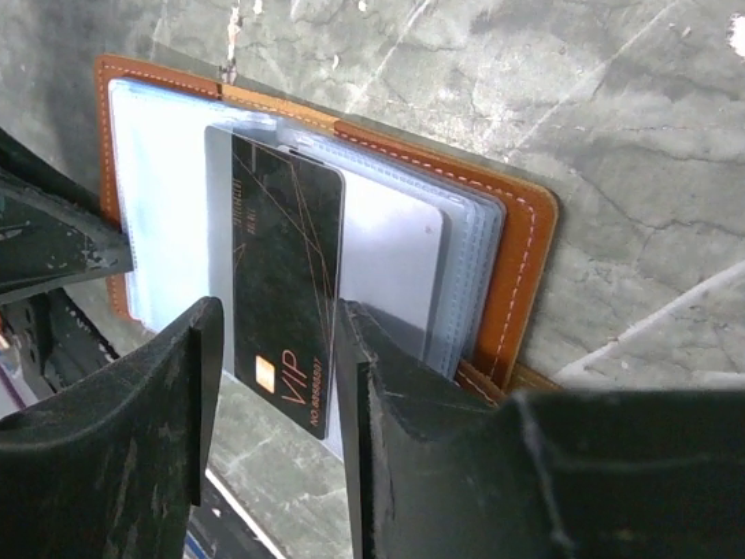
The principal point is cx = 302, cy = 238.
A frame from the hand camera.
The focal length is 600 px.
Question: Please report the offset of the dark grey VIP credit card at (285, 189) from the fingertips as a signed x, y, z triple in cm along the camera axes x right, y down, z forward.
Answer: [0.1, -3.1, 0.5]

